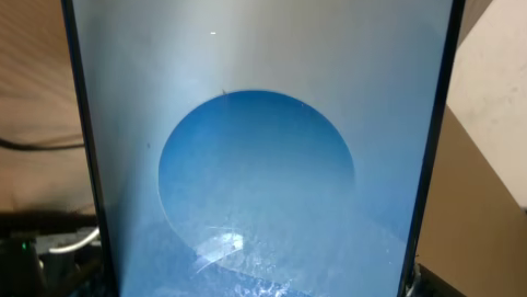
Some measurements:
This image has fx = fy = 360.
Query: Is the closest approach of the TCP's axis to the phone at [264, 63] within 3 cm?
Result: nope
